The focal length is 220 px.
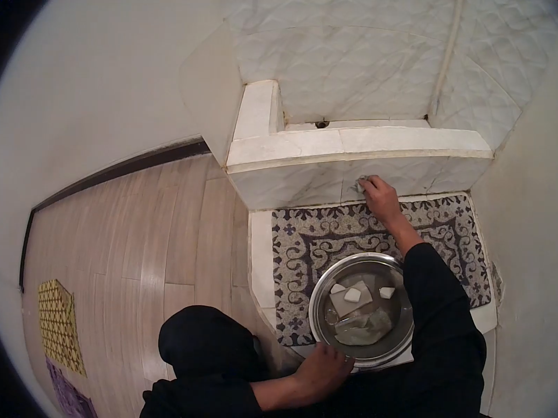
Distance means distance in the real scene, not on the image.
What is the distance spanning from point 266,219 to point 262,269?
152mm

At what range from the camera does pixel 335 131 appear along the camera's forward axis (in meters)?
0.50

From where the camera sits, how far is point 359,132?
1.591 feet

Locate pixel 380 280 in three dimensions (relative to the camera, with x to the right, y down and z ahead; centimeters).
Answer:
(26.3, 18.9, 49.6)

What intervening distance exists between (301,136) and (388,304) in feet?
1.59

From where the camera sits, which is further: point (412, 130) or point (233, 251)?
point (233, 251)

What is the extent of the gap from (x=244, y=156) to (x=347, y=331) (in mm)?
501

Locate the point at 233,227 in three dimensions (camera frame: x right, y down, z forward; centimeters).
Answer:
(-16.8, 6.7, 77.7)

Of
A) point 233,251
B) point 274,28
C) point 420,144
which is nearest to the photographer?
point 420,144

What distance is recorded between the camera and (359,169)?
19.72 inches

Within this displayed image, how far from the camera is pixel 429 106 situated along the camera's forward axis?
676mm

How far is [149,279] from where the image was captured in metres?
0.72

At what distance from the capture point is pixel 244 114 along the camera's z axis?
1.945ft

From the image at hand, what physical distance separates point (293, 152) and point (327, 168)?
93 mm

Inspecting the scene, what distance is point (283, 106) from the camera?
2.573ft

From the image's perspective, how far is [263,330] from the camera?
594mm

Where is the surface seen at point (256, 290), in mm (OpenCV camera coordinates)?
(-65, 225, 566)

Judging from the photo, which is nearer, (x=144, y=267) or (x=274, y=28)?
(x=274, y=28)

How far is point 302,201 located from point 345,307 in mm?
325

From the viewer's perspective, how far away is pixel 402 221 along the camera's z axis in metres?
0.43

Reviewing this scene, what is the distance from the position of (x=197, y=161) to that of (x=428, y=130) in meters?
0.95

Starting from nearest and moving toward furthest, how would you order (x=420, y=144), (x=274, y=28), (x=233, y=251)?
(x=420, y=144)
(x=274, y=28)
(x=233, y=251)

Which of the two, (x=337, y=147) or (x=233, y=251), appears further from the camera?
(x=233, y=251)
